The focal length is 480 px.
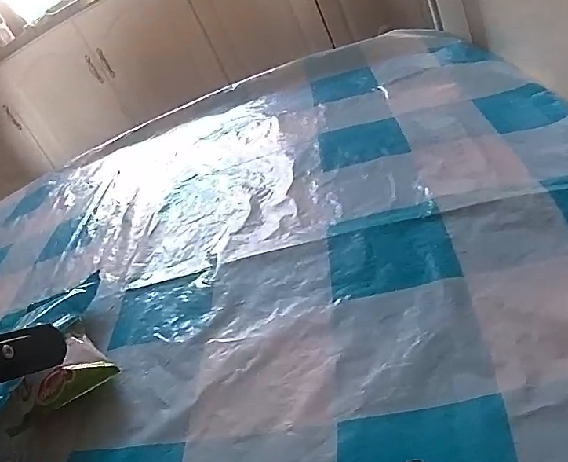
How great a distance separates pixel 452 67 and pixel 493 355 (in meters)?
0.277

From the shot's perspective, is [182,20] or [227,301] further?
[182,20]

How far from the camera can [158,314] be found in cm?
22.6

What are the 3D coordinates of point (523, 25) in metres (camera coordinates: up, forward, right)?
(0.158, 0.300, 0.175)

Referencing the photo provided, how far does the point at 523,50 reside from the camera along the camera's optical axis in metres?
0.317

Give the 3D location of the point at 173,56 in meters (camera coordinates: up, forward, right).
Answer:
(0.648, 1.655, -0.375)

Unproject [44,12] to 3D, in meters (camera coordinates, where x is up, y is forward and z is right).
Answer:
(1.086, 1.908, -1.049)

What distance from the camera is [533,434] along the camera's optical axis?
122mm

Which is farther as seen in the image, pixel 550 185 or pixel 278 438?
pixel 550 185

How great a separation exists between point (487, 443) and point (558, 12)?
259 mm

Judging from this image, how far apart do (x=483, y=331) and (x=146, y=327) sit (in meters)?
0.151

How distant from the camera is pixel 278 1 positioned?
1574mm

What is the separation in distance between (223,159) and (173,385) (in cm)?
19.9

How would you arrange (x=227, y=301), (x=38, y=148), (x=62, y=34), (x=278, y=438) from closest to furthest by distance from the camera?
(x=278, y=438)
(x=227, y=301)
(x=62, y=34)
(x=38, y=148)

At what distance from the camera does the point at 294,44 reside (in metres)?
1.669

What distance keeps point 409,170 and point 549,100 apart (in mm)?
125

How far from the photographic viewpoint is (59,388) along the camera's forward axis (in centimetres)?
18.2

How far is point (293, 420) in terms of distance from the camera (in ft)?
0.504

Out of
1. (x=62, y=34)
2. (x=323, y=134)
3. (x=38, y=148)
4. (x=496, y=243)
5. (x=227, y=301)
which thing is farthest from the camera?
(x=38, y=148)

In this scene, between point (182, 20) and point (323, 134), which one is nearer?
point (323, 134)

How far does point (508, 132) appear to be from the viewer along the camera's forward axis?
10.27 inches

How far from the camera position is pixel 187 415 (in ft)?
0.555

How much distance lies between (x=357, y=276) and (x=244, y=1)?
5.268ft
